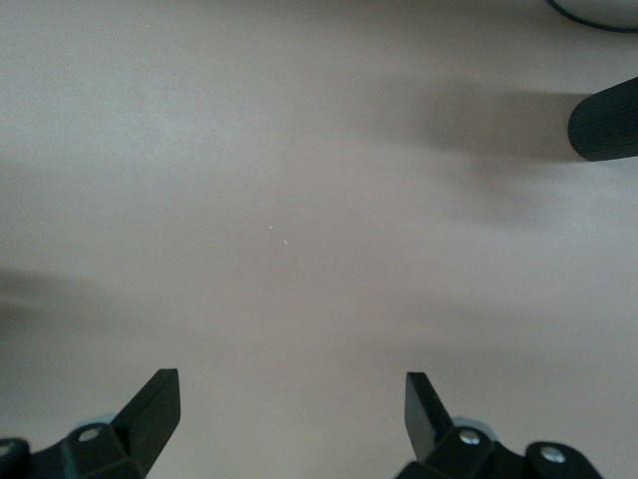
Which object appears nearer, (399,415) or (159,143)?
(159,143)

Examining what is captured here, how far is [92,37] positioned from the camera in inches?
21.10

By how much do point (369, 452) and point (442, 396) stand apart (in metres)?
0.146

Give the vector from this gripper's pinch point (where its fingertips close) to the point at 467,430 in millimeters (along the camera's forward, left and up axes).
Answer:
(-56, -52, 6)

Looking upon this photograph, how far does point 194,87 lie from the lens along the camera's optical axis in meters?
0.544

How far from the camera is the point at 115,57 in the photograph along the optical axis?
0.539m

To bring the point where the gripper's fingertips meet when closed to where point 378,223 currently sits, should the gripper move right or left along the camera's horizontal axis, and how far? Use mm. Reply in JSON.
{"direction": "right", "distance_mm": 94}

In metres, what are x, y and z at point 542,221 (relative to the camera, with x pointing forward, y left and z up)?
(0.565, -0.326, 0.029)

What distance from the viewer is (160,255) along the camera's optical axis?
572mm

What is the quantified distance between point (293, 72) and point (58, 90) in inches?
13.25

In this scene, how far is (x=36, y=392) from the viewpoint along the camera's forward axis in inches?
23.53

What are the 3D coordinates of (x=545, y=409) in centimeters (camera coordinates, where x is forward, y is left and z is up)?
(59.8, -35.1, -26.4)

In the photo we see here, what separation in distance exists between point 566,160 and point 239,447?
0.660 meters

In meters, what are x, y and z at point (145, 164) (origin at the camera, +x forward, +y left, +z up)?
(0.556, 0.256, 0.111)

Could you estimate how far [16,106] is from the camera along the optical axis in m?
0.547

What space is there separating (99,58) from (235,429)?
1.923ft

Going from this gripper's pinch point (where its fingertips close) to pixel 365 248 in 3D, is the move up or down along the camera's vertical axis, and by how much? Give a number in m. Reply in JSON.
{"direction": "up", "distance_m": 0.048}

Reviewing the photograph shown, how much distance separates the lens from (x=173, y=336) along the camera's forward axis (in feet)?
1.924

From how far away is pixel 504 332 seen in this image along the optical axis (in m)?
0.584

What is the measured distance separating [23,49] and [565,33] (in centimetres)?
76.0

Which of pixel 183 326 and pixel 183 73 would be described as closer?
pixel 183 73

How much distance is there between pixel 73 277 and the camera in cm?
57.6

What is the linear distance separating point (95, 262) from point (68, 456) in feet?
1.800

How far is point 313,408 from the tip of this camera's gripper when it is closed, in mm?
480

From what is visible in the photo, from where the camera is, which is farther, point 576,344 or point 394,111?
point 576,344
